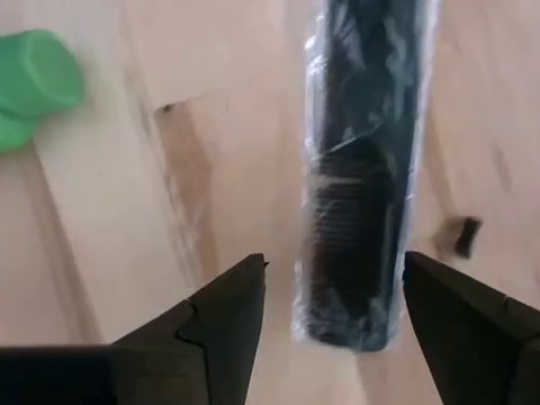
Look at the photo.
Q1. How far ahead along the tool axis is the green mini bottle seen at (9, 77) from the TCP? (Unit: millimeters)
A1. 6 mm

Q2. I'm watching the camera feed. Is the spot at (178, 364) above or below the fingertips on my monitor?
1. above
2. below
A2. 2. below

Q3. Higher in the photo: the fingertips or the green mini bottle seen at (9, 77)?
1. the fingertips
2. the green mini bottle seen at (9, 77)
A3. 2. the green mini bottle seen at (9, 77)

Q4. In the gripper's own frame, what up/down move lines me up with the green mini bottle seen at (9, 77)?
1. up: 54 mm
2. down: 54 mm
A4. 1. up: 54 mm

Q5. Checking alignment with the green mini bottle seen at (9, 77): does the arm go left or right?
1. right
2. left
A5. 2. left

